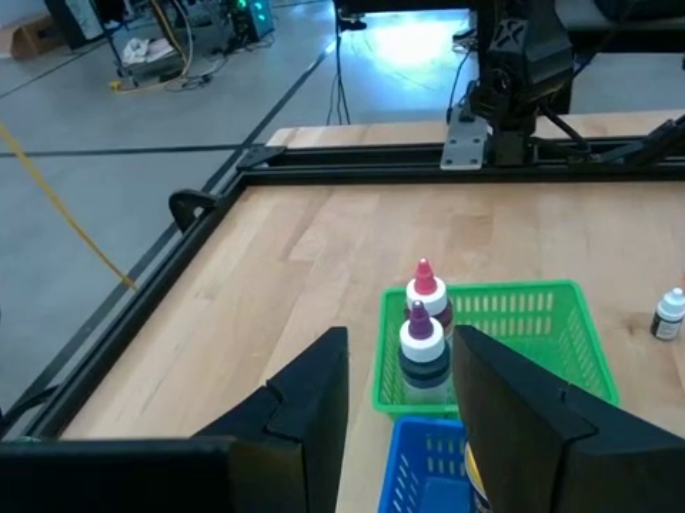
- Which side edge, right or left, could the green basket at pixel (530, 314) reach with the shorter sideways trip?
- right
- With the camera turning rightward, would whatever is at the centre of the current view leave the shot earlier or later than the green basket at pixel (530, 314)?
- earlier
